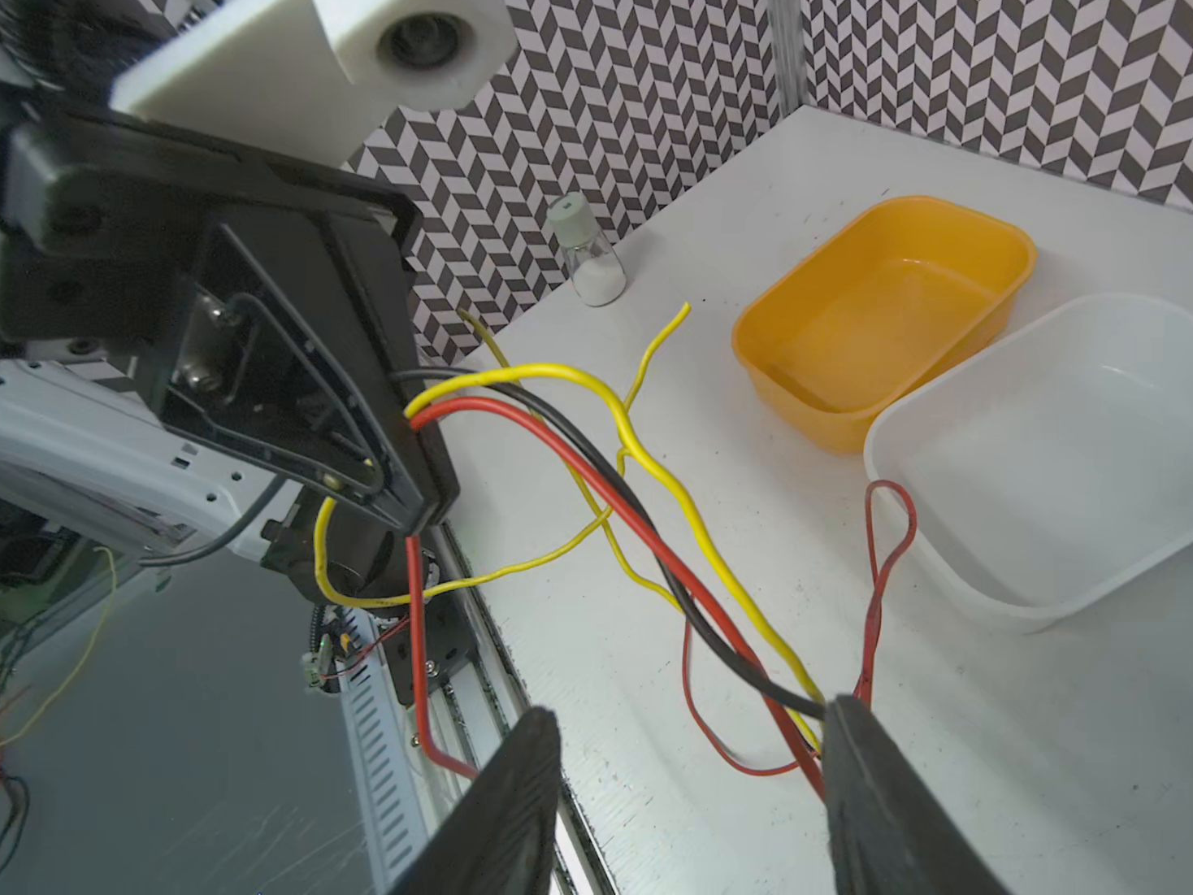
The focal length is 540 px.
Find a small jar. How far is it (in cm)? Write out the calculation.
Location: (597, 276)
Edges: (558, 198), (610, 301)
Size in pixels = sqrt((610 - 558)**2 + (301 - 198)**2) = 115 px
Real size ~ 13.9 cm
Distance from the camera = focal length * real size / size in pixels = 540 * 13.9 / 115 = 65.3 cm
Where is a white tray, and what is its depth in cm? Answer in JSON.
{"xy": [1112, 429], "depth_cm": 41.7}
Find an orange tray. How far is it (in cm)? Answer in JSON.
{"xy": [895, 300], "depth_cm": 57.0}
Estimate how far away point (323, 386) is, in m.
0.14
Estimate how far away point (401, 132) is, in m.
0.61
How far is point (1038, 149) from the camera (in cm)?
59.6
